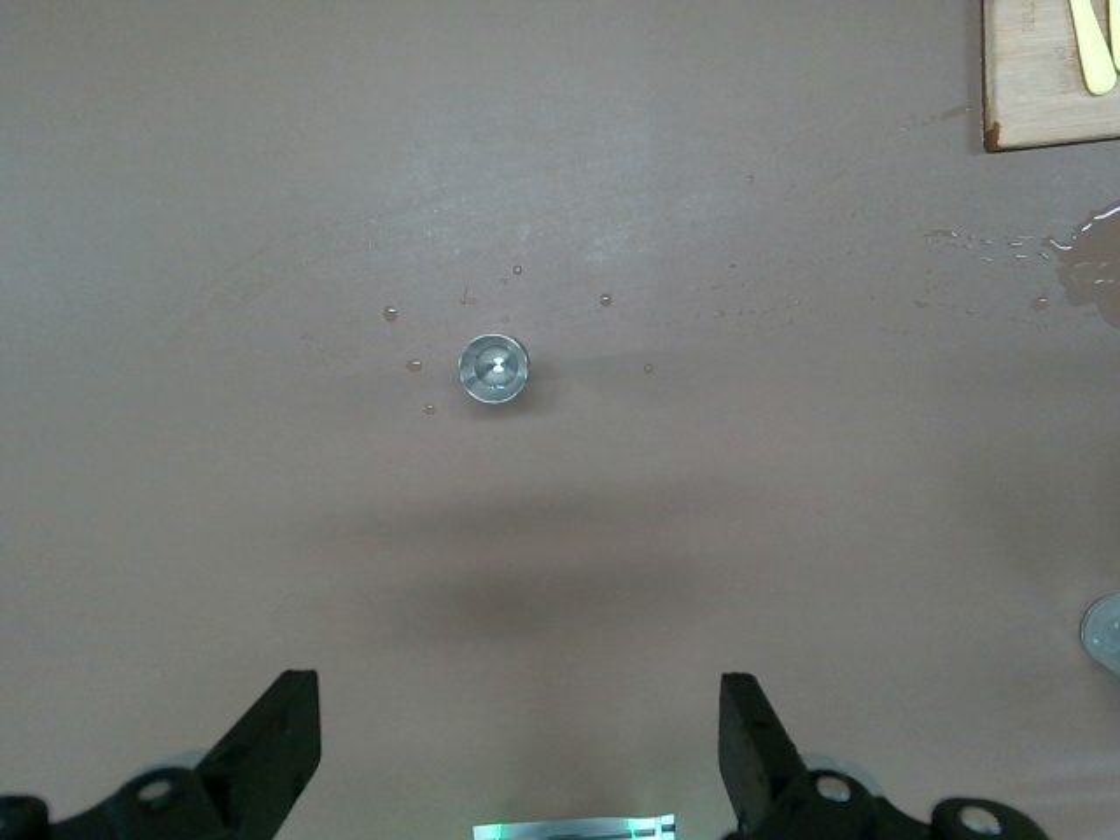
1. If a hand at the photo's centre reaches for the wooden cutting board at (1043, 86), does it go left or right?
right
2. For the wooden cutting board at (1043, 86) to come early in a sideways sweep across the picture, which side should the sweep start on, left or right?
right
